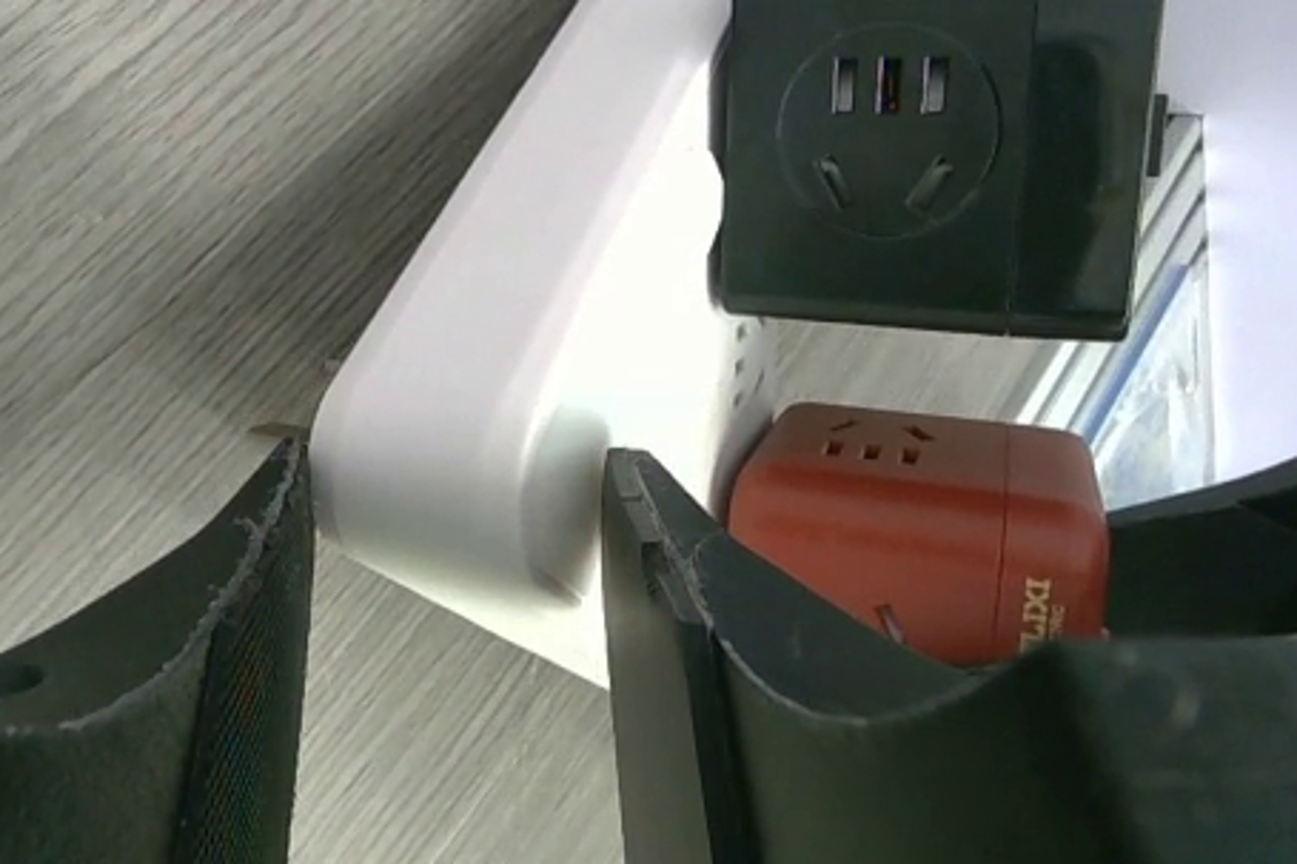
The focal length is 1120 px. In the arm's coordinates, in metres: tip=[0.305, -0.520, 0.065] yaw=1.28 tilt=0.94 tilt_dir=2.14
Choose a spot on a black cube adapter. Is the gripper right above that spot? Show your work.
Black cube adapter: at (936, 92)
Where the gripper would land: (468, 465)
Error right in the picture: about 0.056 m
Error up in the picture: about 0.049 m
Picture right, in the arm's axes = (cos(yaw), sin(yaw)) = (cos(1.28), sin(1.28)) = (0.287, 0.958)
Picture up, in the arm's axes = (-sin(yaw), cos(yaw)) = (-0.958, 0.287)
Move = error right * picture right + error up * picture up = 0.056 * (0.287, 0.958) + 0.049 * (-0.958, 0.287) = (-0.031, 0.068) m
Target = tip + move = (0.305, -0.520) + (-0.031, 0.068) = (0.274, -0.452) m
Length of the move = sqrt((-0.031)^2 + 0.068^2) = 0.075 m
Lined up (within 0.02 m)? 0.075 >= 0.02, so no
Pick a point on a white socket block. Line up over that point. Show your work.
White socket block: at (551, 335)
Where the gripper would land: (468, 465)
Error right in the picture: about 0.005 m
Error up in the picture: about 0.019 m
Picture right, in the arm's axes = (cos(yaw), sin(yaw)) = (cos(1.28), sin(1.28)) = (0.287, 0.958)
Picture up, in the arm's axes = (-sin(yaw), cos(yaw)) = (-0.958, 0.287)
Move = error right * picture right + error up * picture up = 0.005 * (0.287, 0.958) + 0.019 * (-0.958, 0.287) = (-0.017, 0.010) m
Target = tip + move = (0.305, -0.520) + (-0.017, 0.010) = (0.288, -0.510) m
Length of the move = sqrt((-0.017)^2 + 0.010^2) = 0.01972 m
Lined up before moving (within 0.02 m)? 0.01972 < 0.02, so yes
